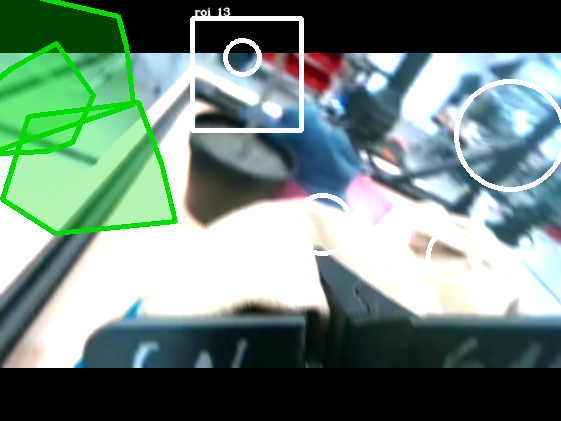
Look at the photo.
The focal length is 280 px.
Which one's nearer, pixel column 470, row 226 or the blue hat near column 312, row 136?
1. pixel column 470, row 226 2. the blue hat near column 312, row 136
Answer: 2
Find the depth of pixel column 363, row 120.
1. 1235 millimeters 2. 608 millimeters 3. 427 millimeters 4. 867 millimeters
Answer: 2
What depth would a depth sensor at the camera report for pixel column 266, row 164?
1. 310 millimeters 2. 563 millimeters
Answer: 1
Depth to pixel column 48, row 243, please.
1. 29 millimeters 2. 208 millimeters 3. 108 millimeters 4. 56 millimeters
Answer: 2
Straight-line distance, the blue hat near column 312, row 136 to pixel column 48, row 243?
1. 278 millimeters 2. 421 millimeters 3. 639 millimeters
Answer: 1
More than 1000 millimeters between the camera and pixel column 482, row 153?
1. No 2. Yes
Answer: 1
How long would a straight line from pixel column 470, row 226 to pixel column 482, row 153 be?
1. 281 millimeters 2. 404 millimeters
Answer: 1
